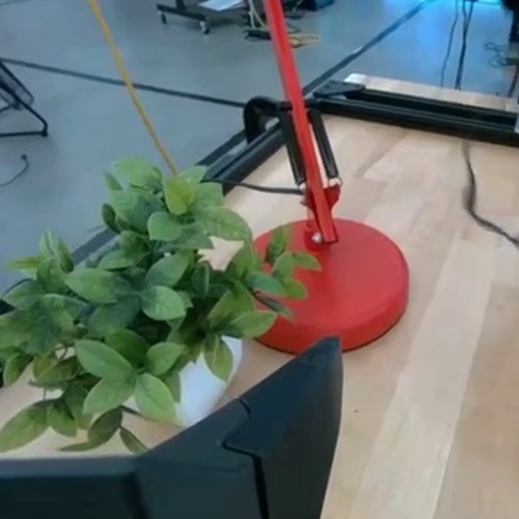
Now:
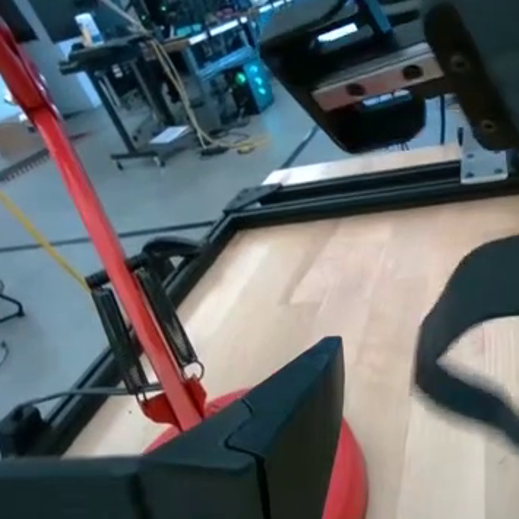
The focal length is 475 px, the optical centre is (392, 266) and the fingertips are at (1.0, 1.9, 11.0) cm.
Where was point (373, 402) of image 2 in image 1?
[418, 254]
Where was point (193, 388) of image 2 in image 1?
[330, 193]
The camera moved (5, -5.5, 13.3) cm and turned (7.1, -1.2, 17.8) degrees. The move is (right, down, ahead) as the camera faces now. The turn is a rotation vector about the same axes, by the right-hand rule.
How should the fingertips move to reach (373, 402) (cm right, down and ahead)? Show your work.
Same point in image 1: (418, 254)
Lens distortion: small
Without the rotation = (418, 254) rotated by (-7.1, 1.2, -17.8) degrees = (432, 303)
Shift in y = 303 - 402 = -99 px
Pixels from centre = 303 - 266 = 37 px
Depth = (focal length * move down - pixels from centre * move ahead) / shift = (475 * (-5.5) - 37 * 13.3) / (-99) = (-2612.5 - 492.1) / (-99) = -3104.6 / (-99) = 31.4 cm
Right of the camera = (x - centre x) * depth / focal length = (373 - 392) * 31.4 / 475 = -1.3 cm
Down from the camera = (y - centre y) * depth / focal length = (402 - 266) * 31.4 / 475 = 9.0 cm
From the fingertips = (right, down, depth) - fingertips = (-1.3, 9.0, 31.4) - (1.0, 1.9, 11.0) = (-2.3, 7.1, 20.4) cm
Would the fingertips close on that exact spot? no
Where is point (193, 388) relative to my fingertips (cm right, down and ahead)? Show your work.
Same point in image 1: (330, 193)
Lens distortion: small
Without the rotation = (330, 193) rotated by (-7.1, 1.2, -17.8) degrees = (330, 272)
Shift in x = 330 - 193 = 137 px
Pixels from centre = 330 - 392 = -62 px
Depth = (focal length * move right - pixels from centre * move ahead) / shift = (475 * 5 - (-62) * 13.3) / 137 = (2375 - (-824.6)) / 137 = 3199.6 / 137 = 23.4 cm
Right of the camera = (x - centre x) * depth / focal length = (193 - 392) * 23.4 / 475 = -9.8 cm
Down from the camera = (y - centre y) * depth / focal length = (388 - 266) * 23.4 / 475 = 6.0 cm
From the fingertips = (right, down, depth) - fingertips = (-9.8, 6.0, 23.4) - (1.0, 1.9, 11.0) = (-10.8, 4.1, 12.4) cm
Would the fingertips close on that exact spot? no
